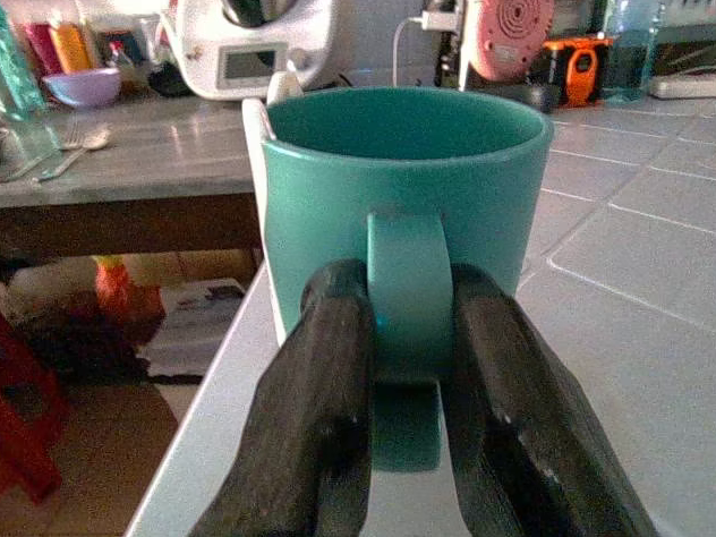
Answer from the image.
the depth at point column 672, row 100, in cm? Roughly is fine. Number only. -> 63
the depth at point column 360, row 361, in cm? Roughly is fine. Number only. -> 7
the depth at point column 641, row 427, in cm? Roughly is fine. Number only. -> 16
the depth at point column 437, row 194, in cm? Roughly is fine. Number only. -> 9
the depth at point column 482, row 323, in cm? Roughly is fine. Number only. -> 7
